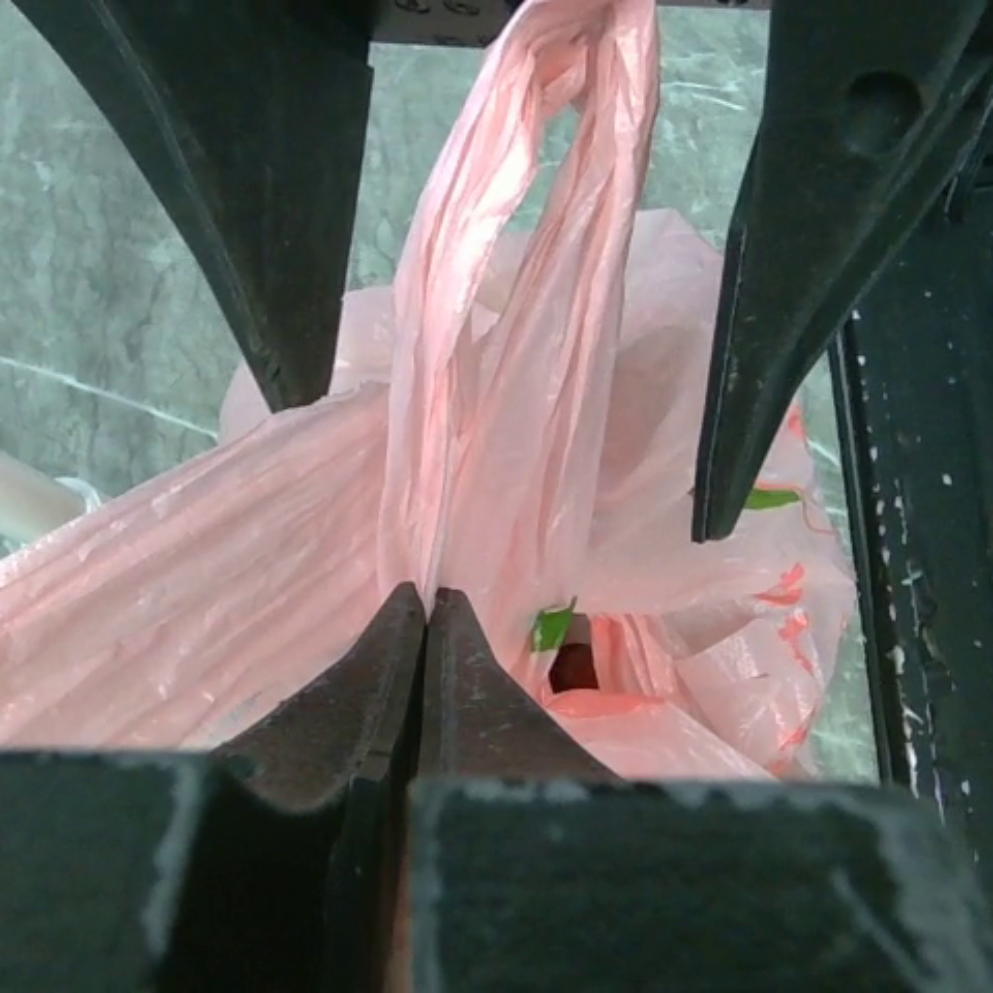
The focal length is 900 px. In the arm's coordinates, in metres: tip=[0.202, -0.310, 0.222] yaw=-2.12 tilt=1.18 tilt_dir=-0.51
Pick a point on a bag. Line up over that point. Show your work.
Bag: pixel (483, 474)
Where the gripper would land: (506, 699)
Offset right in the picture ≈ 0.009 m, ignoring height (the point only appears left of the landing spot because of the viewpoint)
Offset up in the picture ≈ 0.017 m
Picture right, in the arm's axes = (cos(yaw), sin(yaw)) = (cos(-2.12), sin(-2.12)) = (-0.522, -0.853)
Picture up, in the arm's axes = (-sin(yaw), cos(yaw)) = (0.853, -0.522)
Move = offset right × picture right + offset up × picture up = 0.009 × (-0.522, -0.853) + 0.017 × (0.853, -0.522) = (0.010, -0.017) m
New position = tip + move = (0.202, -0.310) + (0.010, -0.017) = (0.212, -0.327) m
Length of the move = √(0.010² + (-0.017)²) = 0.01972 m
Lined up before moving (within 0.02 m)? 0.01972 < 0.02, so yes
